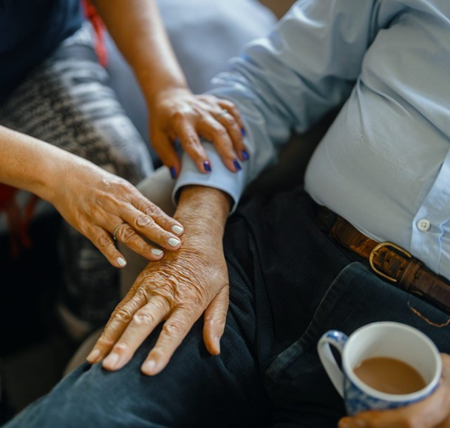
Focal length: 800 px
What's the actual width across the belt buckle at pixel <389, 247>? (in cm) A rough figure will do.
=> 4 centimeters
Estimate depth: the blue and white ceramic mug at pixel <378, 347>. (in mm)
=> 781 millimeters
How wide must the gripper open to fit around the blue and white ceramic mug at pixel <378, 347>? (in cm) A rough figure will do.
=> 8 centimeters
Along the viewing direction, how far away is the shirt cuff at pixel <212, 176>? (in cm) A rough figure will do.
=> 105 centimeters
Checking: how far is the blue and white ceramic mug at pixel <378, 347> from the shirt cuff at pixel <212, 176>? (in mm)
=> 365 millimeters
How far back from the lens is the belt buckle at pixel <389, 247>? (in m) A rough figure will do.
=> 0.93 meters
